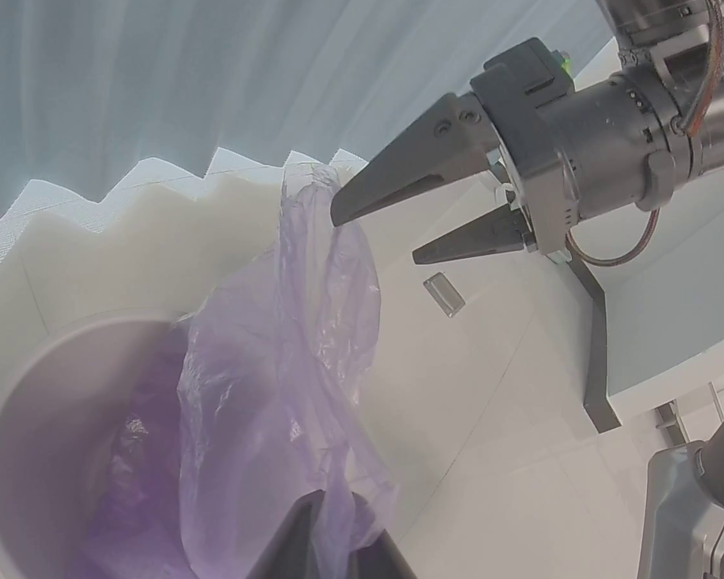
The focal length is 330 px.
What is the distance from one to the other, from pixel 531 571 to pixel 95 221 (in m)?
1.12

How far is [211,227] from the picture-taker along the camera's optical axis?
0.61m

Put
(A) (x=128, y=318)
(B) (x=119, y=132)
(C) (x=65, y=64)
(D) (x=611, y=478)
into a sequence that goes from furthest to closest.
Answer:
(D) (x=611, y=478), (B) (x=119, y=132), (C) (x=65, y=64), (A) (x=128, y=318)

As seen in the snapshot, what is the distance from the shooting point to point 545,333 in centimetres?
114.9

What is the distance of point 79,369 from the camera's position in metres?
0.19

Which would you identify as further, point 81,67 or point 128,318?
point 81,67

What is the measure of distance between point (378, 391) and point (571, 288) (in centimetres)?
154.5

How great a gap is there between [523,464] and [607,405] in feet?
1.76

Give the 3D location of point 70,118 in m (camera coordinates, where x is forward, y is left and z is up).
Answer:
(0.347, 0.410, 0.264)

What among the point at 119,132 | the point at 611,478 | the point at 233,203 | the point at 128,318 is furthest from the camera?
the point at 611,478

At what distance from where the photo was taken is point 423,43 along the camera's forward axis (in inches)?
28.25

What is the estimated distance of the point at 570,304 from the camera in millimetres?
1501

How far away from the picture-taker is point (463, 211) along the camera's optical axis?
1324 millimetres

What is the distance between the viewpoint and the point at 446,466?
583 mm

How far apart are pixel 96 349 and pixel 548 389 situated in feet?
3.66

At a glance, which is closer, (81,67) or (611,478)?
(81,67)

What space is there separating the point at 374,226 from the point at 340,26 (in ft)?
1.61

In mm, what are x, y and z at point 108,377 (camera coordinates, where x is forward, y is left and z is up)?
(227, 215, -71)

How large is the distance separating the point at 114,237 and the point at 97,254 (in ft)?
0.15

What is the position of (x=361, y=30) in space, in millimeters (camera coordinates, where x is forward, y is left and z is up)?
(593, -11, 530)

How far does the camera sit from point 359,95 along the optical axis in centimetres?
77.2

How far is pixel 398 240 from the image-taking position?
933 mm

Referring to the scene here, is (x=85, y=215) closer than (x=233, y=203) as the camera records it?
Yes
